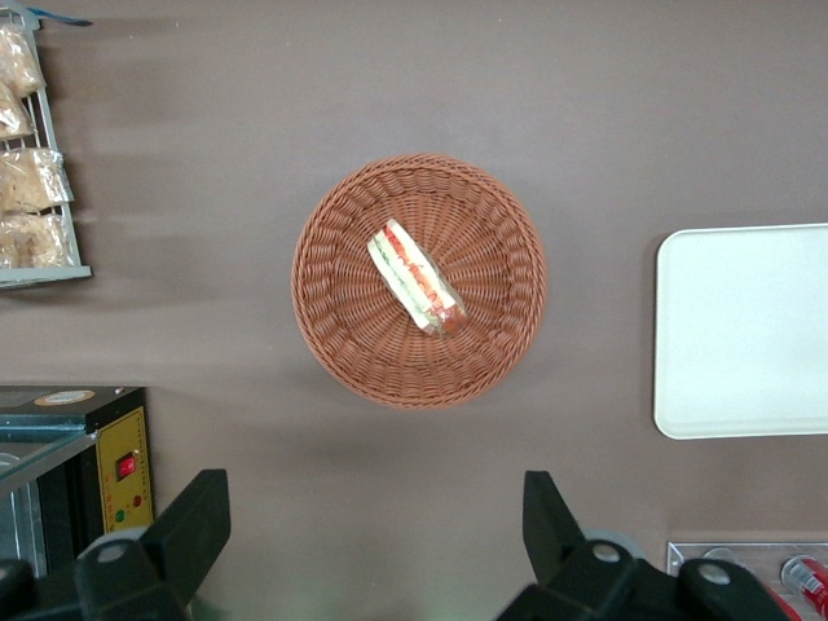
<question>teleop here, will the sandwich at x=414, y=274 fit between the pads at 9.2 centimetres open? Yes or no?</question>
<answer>Yes</answer>
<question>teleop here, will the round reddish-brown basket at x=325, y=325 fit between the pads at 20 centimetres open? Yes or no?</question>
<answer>No</answer>
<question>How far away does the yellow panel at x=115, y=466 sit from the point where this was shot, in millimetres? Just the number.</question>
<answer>589</answer>
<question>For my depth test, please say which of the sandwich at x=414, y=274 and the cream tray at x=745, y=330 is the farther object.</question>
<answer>cream tray</answer>
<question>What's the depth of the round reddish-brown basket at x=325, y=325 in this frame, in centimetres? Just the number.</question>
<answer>60.9</answer>
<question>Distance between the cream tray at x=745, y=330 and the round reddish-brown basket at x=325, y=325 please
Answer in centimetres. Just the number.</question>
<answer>52.4</answer>
